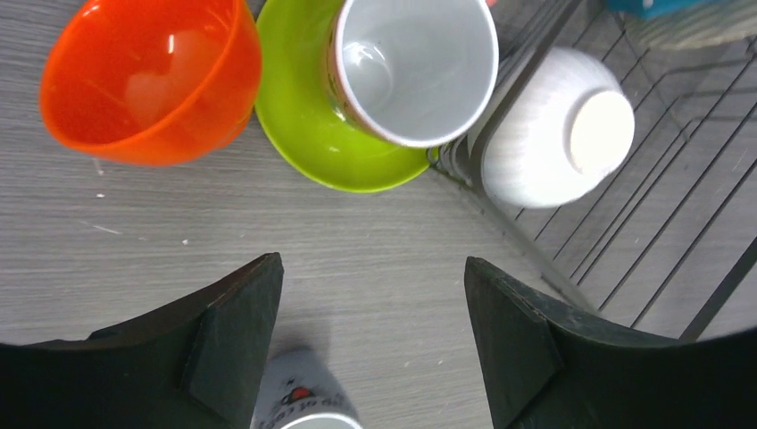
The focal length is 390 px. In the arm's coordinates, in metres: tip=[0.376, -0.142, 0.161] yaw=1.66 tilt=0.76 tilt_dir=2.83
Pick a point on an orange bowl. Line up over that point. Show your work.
Orange bowl: pixel (151, 75)
Going straight down, the gripper lands at: (304, 207)
Error right in the image ~ -0.086 m
Error up in the image ~ 0.083 m
Image right, in the arm's axes = (cos(yaw), sin(yaw)) = (cos(1.66), sin(1.66)) = (-0.089, 0.996)
Image up, in the arm's axes = (-sin(yaw), cos(yaw)) = (-0.996, -0.089)
Move = error right * image right + error up * image up = -0.086 * (-0.089, 0.996) + 0.083 * (-0.996, -0.089) = (-0.075, -0.093) m
Target = tip + move = (0.376, -0.142) + (-0.075, -0.093) = (0.301, -0.235) m
Distance to move = sqrt((-0.075)**2 + (-0.093)**2) = 0.119 m
Lined up to begin with (within 0.02 m)? 0.119 >= 0.02, so no
